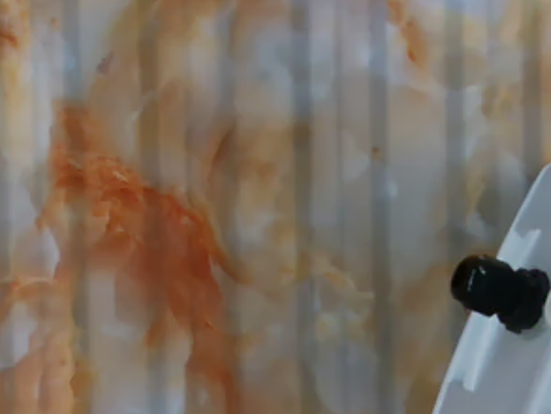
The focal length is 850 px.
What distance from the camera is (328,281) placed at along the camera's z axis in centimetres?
45.4

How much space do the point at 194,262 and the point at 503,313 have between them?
154mm

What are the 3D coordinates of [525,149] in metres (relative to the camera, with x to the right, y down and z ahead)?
(0.130, -0.029, 0.472)

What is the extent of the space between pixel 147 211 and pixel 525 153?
0.201m

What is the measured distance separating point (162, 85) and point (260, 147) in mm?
61

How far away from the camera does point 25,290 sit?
1.406 feet

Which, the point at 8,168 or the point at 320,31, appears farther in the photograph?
the point at 320,31

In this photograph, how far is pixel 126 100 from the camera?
44.0cm

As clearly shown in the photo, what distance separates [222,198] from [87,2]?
124 mm

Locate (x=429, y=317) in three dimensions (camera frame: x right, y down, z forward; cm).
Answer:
(8.1, 5.8, 46.2)

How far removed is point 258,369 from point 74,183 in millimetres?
138

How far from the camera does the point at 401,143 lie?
18.20 inches

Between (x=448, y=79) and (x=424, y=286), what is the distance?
0.109m

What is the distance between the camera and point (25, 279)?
42.9 cm

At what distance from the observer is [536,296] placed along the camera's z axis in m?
0.375

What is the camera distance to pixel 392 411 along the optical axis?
1.499 ft

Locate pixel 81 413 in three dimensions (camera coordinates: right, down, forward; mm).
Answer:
(-101, 108, 432)

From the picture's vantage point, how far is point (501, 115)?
1.544ft

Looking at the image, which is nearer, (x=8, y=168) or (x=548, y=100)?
(x=8, y=168)

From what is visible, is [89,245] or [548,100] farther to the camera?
[548,100]

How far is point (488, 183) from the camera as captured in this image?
468 millimetres
